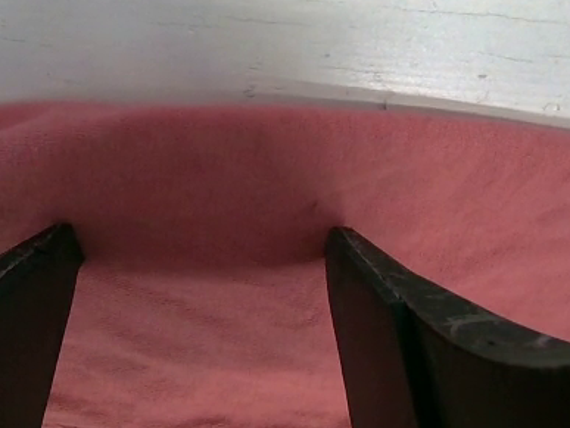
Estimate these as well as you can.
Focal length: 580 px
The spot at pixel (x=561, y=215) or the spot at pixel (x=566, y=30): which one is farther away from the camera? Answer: The spot at pixel (x=561, y=215)
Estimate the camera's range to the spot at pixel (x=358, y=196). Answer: 145 mm
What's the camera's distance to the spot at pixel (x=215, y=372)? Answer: 170 mm
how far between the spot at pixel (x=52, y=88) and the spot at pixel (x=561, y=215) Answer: 130 mm
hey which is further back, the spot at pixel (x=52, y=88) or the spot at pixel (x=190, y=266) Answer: The spot at pixel (x=190, y=266)
